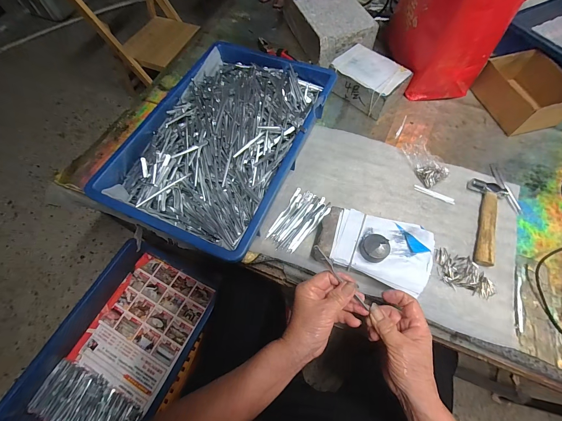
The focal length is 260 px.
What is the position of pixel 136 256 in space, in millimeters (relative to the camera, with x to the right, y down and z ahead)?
(-377, 119, 686)

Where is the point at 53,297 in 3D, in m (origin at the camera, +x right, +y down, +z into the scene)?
(-0.776, 0.296, 0.898)

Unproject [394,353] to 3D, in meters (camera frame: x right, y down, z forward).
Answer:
(0.127, 0.160, 0.293)

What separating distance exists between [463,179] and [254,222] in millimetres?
397

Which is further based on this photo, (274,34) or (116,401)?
(274,34)

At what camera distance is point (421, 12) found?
466 mm

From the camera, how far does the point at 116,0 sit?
1408 mm

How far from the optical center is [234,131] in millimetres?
464

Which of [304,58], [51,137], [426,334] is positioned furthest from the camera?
[51,137]

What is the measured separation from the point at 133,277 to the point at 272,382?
1.762 ft

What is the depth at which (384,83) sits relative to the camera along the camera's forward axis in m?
0.52

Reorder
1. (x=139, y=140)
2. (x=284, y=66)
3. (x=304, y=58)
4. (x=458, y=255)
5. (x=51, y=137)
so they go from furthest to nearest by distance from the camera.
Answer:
(x=51, y=137) > (x=304, y=58) > (x=284, y=66) > (x=139, y=140) > (x=458, y=255)

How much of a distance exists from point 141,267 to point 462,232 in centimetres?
72.8

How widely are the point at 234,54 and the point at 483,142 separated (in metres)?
0.54

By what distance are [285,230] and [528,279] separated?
1.267 feet

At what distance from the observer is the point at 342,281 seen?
32.4 centimetres

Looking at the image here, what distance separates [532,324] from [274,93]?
548 millimetres

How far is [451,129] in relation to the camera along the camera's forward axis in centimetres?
54.0

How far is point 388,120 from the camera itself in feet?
1.82

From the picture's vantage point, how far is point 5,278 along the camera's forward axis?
90.4cm

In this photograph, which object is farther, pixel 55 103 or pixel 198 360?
pixel 55 103

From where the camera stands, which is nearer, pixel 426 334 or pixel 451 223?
pixel 426 334

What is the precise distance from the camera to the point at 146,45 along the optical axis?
3.279ft
